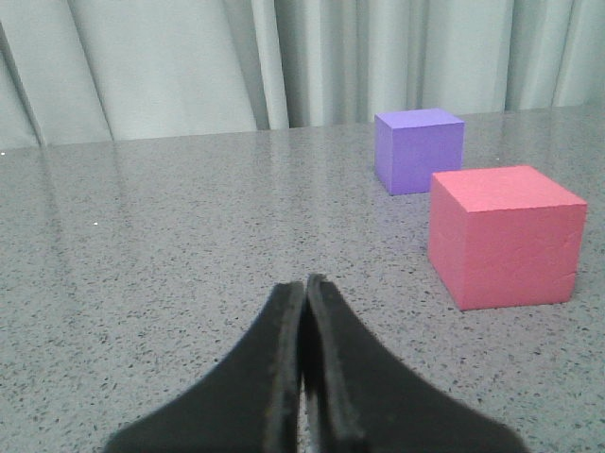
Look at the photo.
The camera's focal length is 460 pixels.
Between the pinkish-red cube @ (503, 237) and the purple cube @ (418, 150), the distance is 16.6 cm.
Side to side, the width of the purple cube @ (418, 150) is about 8.0 cm.
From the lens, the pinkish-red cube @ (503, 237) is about 23.4 cm away.
